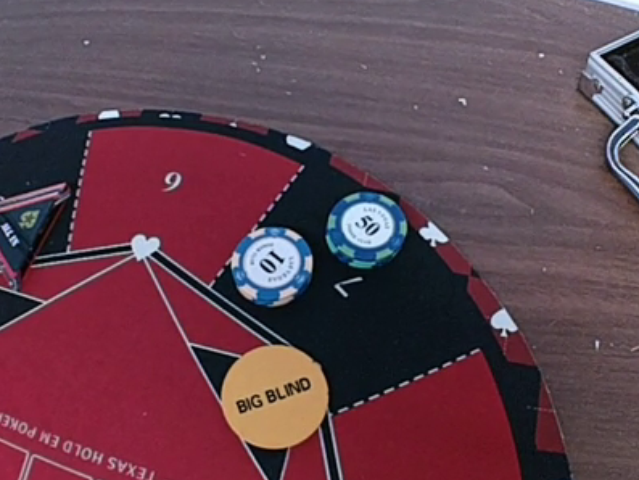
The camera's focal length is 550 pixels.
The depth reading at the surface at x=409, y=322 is 25.9 cm.
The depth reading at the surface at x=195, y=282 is 27.2 cm.
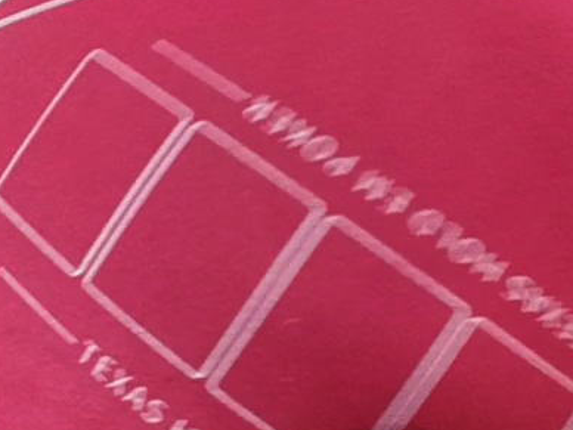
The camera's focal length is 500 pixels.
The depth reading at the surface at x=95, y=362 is 10.5 cm.
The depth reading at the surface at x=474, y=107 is 10.6 cm.
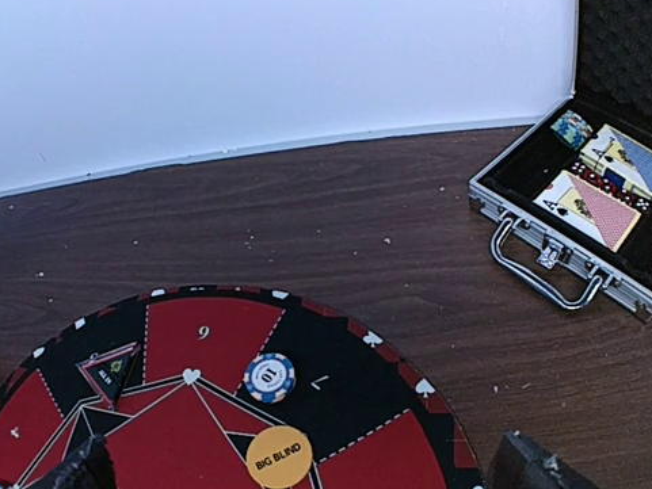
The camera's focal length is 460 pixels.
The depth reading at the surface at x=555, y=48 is 45.1 cm.
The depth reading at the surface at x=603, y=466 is 25.5 cm.
